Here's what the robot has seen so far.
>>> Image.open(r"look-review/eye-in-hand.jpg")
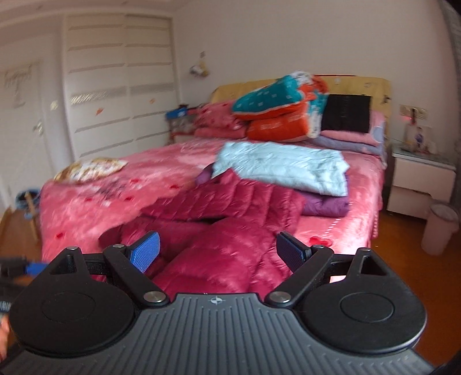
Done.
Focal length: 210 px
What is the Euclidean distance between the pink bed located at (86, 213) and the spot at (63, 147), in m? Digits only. 2.07
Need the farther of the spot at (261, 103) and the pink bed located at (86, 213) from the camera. spot at (261, 103)
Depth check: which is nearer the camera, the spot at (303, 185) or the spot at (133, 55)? spot at (303, 185)
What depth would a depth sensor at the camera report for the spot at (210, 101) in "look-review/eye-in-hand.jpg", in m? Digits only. 2.44
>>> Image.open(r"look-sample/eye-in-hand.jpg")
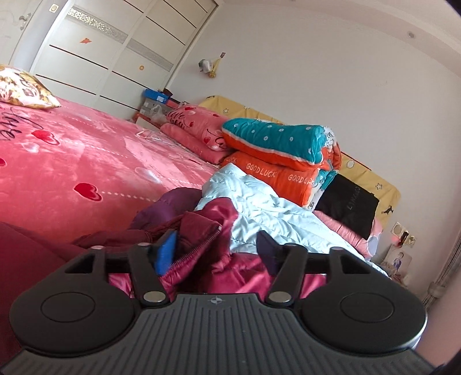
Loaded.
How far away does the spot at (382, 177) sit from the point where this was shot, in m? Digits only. 1.21
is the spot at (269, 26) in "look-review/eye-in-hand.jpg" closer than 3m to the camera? yes
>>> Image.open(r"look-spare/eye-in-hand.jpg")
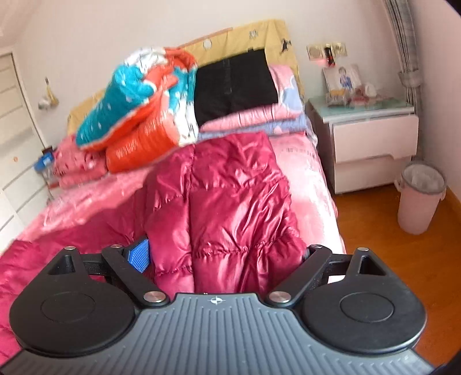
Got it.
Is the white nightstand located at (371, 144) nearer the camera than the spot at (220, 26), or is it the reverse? white nightstand located at (371, 144)
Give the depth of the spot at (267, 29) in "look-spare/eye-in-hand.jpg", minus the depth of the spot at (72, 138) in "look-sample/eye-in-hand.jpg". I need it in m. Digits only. 0.49
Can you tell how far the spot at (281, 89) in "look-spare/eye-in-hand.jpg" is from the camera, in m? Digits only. 0.82
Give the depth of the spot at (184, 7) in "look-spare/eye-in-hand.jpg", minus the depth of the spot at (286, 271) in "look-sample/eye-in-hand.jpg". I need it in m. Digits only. 0.90
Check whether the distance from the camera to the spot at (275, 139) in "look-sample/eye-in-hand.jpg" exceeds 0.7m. yes
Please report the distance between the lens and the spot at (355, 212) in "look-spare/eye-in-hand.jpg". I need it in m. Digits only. 0.96
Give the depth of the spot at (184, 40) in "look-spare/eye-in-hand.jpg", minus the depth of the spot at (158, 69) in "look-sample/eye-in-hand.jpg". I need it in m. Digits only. -0.93
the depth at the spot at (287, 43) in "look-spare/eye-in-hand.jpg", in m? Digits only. 0.94
